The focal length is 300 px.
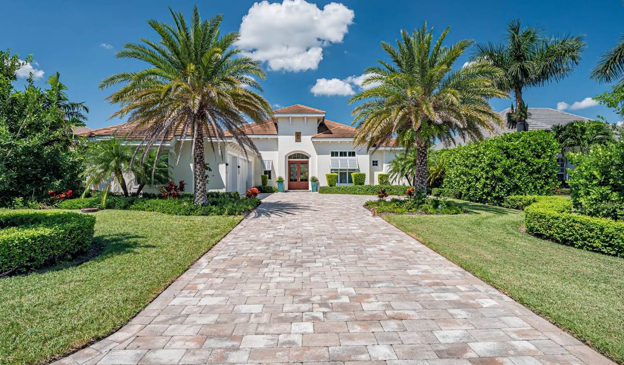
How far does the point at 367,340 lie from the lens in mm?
3396

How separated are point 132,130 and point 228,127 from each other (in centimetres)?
486

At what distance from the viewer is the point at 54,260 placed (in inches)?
238

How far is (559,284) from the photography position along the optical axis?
5023 mm

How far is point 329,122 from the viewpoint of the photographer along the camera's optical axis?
3127cm

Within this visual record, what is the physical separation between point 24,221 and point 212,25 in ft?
33.3

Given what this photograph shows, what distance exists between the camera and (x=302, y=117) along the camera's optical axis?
89.7 feet

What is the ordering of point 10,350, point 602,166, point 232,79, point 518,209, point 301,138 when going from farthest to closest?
point 301,138 > point 518,209 > point 232,79 > point 602,166 > point 10,350

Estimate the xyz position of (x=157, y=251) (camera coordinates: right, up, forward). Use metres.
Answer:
(-3.66, -1.64, 6.99)

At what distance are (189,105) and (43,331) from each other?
33.0 ft

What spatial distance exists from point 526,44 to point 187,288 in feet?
79.4

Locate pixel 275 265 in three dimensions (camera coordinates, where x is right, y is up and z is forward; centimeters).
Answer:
(-78, -175, 627)

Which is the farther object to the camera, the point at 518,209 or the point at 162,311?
the point at 518,209

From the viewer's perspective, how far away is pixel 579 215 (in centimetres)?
796

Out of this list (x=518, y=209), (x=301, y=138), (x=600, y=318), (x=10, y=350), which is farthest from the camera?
(x=301, y=138)

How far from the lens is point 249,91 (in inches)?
508

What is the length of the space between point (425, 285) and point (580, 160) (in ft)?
23.4

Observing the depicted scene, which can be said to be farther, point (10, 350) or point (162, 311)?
point (162, 311)

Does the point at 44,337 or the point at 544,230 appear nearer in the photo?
the point at 44,337

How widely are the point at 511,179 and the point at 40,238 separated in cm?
1827

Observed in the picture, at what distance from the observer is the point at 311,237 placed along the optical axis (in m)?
8.90

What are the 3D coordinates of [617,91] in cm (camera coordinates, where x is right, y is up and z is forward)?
(790, 236, 766)

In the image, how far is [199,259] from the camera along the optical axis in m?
6.68
